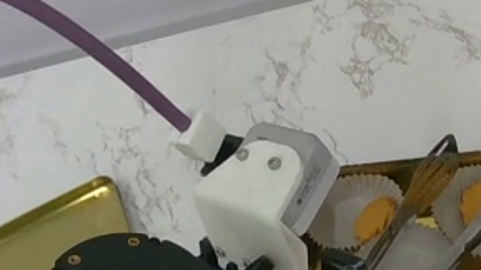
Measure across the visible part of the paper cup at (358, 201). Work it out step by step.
Real size: about 7.4 cm
Edges: (318, 242), (384, 176)
Size in pixels = sqrt((384 - 318)^2 + (242 - 176)^2) = 93 px
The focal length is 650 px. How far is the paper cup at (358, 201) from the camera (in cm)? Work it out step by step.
Depth = focal length * real size / size in pixels = 650 * 7.4 / 93 = 51.7 cm
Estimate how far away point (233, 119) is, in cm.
63.2
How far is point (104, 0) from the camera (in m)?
0.71
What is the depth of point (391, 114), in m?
0.59
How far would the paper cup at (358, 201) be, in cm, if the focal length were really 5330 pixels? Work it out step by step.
Depth = focal length * real size / size in pixels = 5330 * 7.4 / 93 = 424.1 cm
